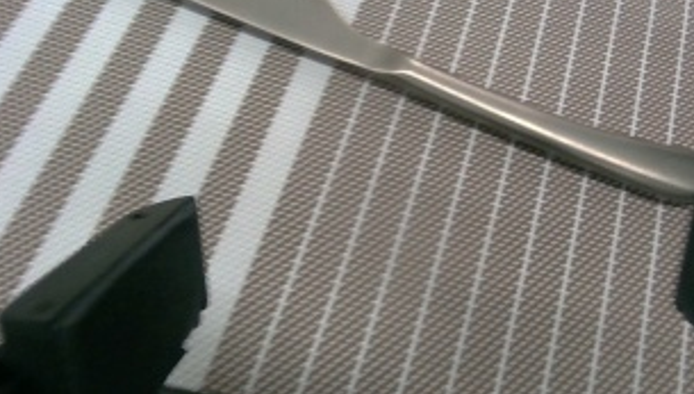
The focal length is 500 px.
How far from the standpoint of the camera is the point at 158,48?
0.539 ft

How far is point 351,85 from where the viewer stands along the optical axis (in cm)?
16.1

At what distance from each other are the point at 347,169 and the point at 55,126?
0.290 feet

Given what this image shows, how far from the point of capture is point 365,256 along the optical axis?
0.472 feet

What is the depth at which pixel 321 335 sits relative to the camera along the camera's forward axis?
5.41 inches

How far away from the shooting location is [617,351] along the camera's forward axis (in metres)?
0.14

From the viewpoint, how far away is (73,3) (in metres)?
0.17

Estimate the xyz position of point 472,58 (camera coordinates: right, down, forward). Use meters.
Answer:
(0.043, -0.047, 0.164)

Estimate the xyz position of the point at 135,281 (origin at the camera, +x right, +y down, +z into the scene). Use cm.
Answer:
(-3.0, 1.2, 7.4)

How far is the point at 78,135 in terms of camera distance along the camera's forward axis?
0.509ft

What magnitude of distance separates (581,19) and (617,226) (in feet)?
0.25

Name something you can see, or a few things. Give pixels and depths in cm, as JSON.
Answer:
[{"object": "striped mat", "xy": [424, 288], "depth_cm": 14.1}, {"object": "knife", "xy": [390, 67], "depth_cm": 15.7}]

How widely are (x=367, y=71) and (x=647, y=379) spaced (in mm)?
125

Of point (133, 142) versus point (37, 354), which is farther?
point (133, 142)

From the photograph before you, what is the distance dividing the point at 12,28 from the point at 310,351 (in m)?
0.14

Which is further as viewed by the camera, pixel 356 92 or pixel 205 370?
pixel 356 92

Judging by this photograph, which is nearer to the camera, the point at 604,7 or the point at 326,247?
the point at 326,247

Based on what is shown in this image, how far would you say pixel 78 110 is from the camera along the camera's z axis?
0.16m
